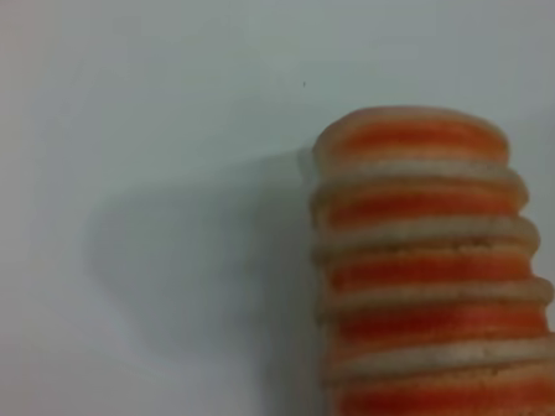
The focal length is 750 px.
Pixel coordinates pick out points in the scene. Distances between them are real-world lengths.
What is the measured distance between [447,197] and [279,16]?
117mm

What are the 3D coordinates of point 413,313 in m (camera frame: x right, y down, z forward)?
(0.032, 0.025, 0.181)

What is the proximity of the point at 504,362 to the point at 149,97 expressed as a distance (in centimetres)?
14.5

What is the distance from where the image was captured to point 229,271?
0.763 ft

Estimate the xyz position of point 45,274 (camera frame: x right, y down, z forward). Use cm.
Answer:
(-7.1, 2.0, 23.0)

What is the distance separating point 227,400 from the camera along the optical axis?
0.714ft

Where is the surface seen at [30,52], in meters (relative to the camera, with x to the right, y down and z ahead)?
(-0.087, -0.055, 0.262)

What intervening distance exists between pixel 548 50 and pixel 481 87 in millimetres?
30

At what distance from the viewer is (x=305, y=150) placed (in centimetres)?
25.1

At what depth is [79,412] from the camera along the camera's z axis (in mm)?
215

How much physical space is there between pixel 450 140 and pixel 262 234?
71mm

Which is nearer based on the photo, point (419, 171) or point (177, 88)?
point (419, 171)

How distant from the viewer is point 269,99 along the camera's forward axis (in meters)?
0.26

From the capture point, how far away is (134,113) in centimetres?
25.4

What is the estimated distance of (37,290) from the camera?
0.23m

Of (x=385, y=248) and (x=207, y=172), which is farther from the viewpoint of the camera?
(x=207, y=172)

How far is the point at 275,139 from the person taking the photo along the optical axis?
25.2cm

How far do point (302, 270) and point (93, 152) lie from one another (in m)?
0.08

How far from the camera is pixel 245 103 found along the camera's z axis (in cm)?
25.7

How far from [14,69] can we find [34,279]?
78 millimetres
